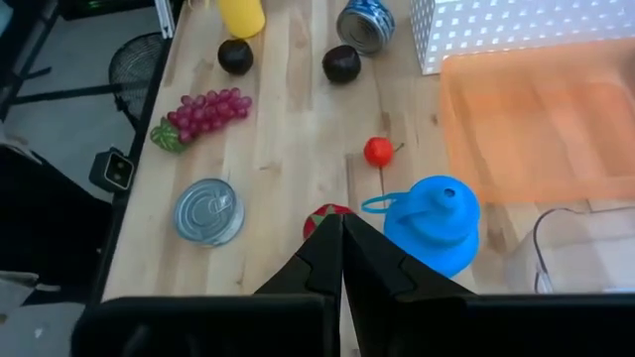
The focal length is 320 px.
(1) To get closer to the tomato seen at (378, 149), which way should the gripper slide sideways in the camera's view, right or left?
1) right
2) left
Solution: 1)
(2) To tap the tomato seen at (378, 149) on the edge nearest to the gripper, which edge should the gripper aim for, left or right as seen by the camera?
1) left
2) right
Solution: 1)
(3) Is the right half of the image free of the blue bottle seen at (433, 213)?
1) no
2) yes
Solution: 1)
